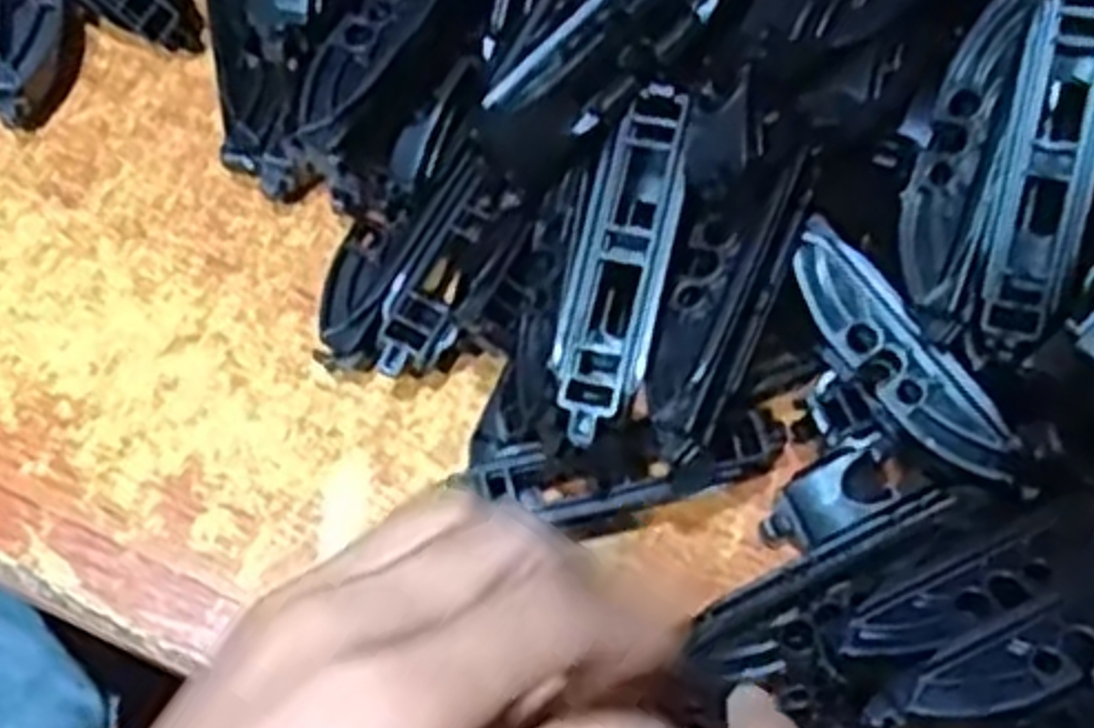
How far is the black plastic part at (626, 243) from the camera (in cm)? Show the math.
Endpoints: (655, 84), (576, 446)
True span ≈ 8.1 cm
Apparent span = √((655 - 576)² + (446 - 84)²) = 371 px
Focal length ≈ 1330 px
Distance = focal length · true span / apparent span = 1330 · 8.1 / 371 = 29.0 cm
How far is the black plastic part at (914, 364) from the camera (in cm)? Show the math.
Endpoints: (797, 244), (1010, 483)
True span ≈ 7.3 cm
Apparent span = √((1010 - 797)² + (483 - 244)²) = 320 px
Distance = focal length · true span / apparent span = 1330 · 7.3 / 320 = 30.3 cm
